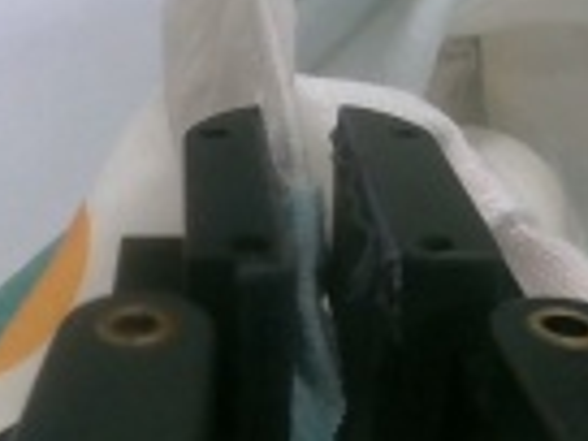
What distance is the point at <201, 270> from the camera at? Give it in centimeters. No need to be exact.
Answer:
9 centimeters.
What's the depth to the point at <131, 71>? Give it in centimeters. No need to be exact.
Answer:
37 centimeters.
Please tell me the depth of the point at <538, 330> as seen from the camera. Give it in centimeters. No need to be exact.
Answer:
8 centimeters.
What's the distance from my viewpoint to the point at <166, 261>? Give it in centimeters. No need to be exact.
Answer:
10 centimeters.
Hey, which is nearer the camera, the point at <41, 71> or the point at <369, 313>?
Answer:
The point at <369, 313>.
